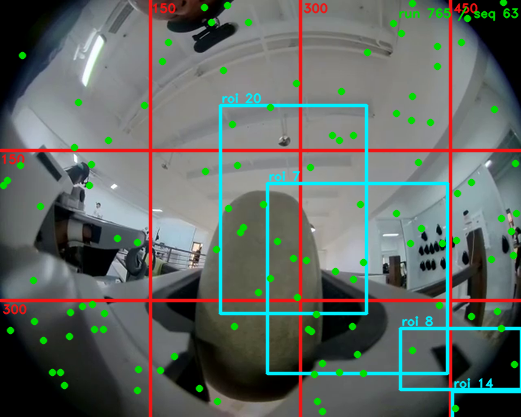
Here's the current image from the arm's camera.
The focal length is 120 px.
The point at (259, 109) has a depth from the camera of 2.05 metres.
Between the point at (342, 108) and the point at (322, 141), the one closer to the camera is the point at (342, 108).
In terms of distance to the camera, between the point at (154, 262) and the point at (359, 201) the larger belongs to the point at (359, 201).
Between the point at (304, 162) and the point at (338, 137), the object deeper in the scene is the point at (304, 162).
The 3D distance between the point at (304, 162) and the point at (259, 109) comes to 1.86 metres.
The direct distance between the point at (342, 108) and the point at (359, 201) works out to 2.25 metres.
